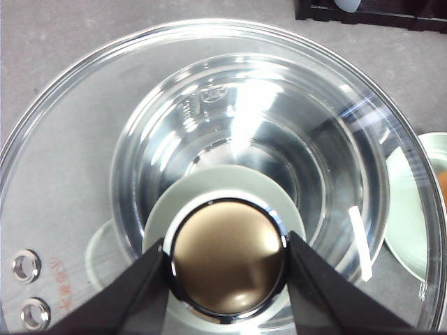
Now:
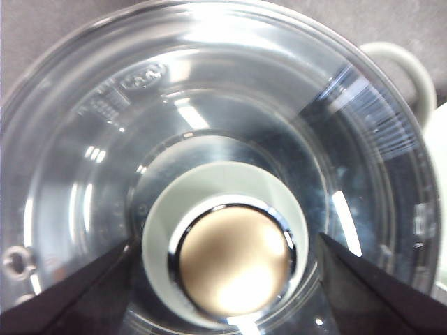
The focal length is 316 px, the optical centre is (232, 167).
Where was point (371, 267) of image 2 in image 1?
on the gripper
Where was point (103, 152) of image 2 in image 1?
[180, 138]
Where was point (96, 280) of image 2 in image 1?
on the gripper
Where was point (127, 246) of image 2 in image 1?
on the gripper
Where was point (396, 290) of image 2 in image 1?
on the gripper
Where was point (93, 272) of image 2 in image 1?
on the gripper
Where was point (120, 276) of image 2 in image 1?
on the gripper
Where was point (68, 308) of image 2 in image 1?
on the gripper
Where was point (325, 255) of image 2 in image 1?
on the gripper
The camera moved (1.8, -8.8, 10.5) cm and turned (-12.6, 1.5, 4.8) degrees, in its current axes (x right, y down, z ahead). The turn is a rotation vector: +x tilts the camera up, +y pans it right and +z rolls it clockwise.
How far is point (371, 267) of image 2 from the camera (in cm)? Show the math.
Same point in image 1: it moves with the camera, so can't triangulate
Estimated depth ≈ 9.7 cm
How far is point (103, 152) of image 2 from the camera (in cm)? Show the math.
Same point in image 1: (180, 138)
Lens distortion: small
With the camera's turn undone = (180, 138) rotated by (12.6, -1.5, -4.8) degrees = (164, 70)
Disparity in y = 70 - 152 = -82 px
Pixels from centre = 70 - 167 = -97 px
Depth = (focal length * move down - pixels from centre * move ahead) / disparity = (316 * (-8.8) - (-97) * 10.5) / (-82) = (-2780.8 - (-1018.5)) / (-82) = -1762.3 / (-82) = 21.5 cm
